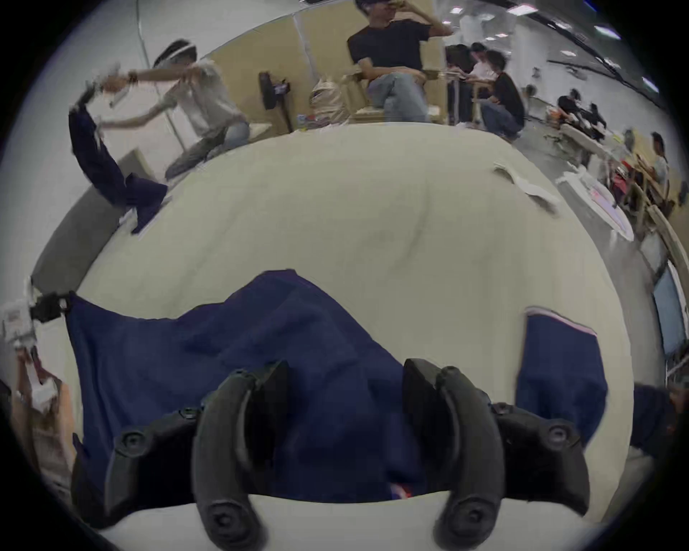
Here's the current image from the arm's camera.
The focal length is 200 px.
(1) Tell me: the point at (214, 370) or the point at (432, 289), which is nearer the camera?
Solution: point at (214, 370)
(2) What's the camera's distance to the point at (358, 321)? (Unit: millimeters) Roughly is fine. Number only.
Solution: 151
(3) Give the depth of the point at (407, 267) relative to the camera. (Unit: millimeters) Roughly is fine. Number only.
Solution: 175
